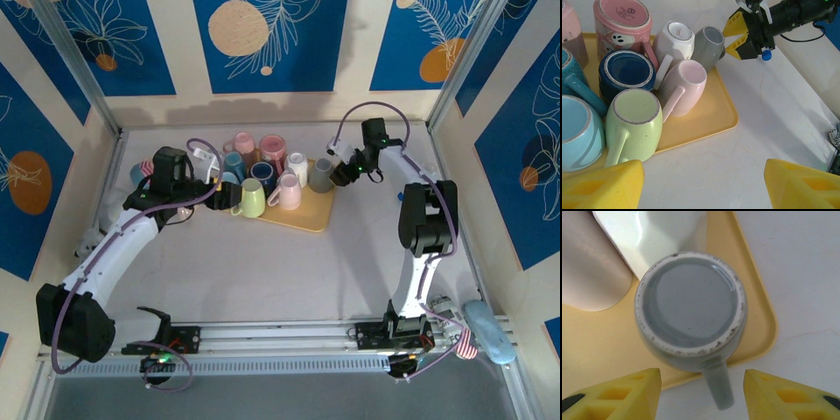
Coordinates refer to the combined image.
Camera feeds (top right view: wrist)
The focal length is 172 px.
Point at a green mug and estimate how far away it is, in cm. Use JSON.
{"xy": [633, 117], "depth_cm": 20.5}
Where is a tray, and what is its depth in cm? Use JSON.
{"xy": [709, 122], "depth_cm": 38.1}
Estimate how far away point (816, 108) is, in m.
0.599
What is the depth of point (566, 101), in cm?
18.9
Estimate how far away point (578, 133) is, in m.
0.180
